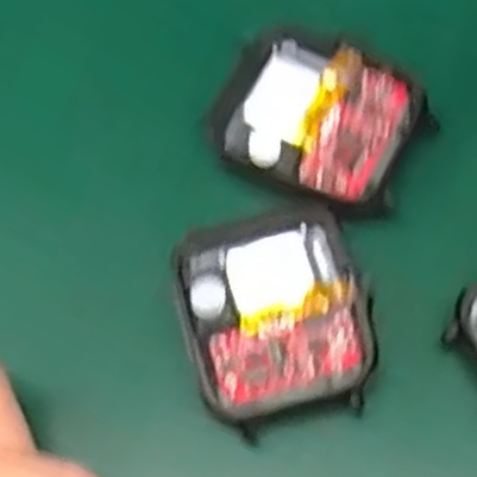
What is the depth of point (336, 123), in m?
0.210
